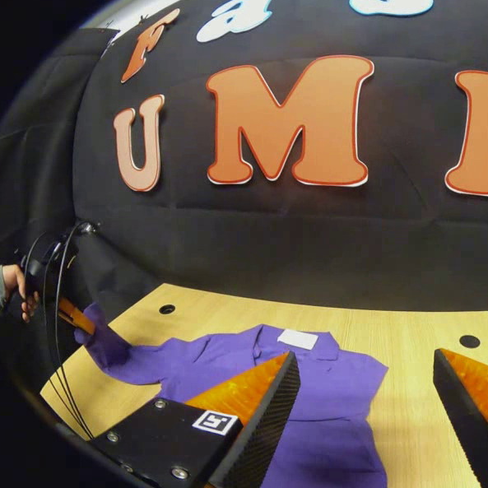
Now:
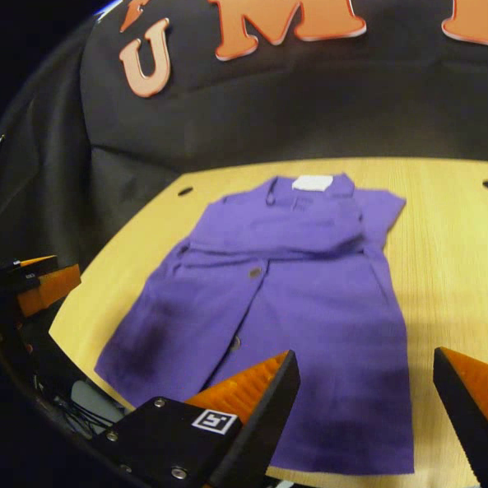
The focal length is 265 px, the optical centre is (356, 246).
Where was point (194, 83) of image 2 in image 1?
[183, 199]
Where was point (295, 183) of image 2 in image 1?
[281, 336]
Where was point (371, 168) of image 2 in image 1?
[355, 324]
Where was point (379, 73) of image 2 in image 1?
[374, 231]
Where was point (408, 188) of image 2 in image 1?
[389, 347]
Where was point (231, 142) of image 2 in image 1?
[216, 271]
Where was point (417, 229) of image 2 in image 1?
[397, 401]
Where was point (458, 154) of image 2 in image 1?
[440, 305]
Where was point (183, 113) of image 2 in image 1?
[171, 228]
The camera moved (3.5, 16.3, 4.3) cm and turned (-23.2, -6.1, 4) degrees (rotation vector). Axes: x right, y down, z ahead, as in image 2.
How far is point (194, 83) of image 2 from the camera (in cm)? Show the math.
Same point in image 1: (183, 199)
Lens distortion: too large to triangulate
Estimated depth ≈ 45.8 cm
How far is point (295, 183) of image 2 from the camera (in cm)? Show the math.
Same point in image 1: (281, 336)
Lens distortion: too large to triangulate
Estimated depth ≈ 58.5 cm
